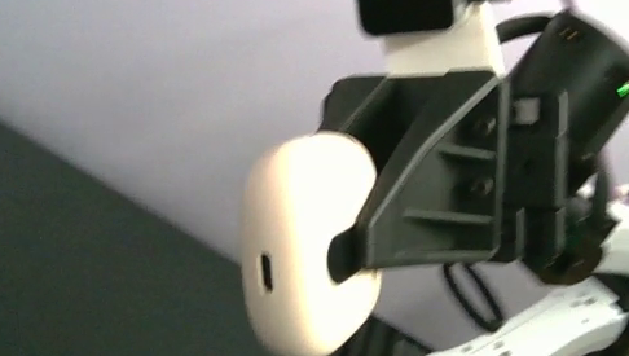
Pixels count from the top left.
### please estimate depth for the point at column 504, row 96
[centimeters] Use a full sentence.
The depth of the point at column 504, row 96 is 18.2 cm.

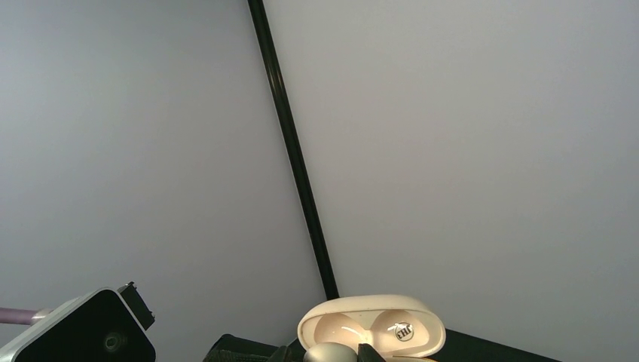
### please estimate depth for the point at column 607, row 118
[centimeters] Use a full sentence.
The depth of the point at column 607, row 118 is 46.3 cm.

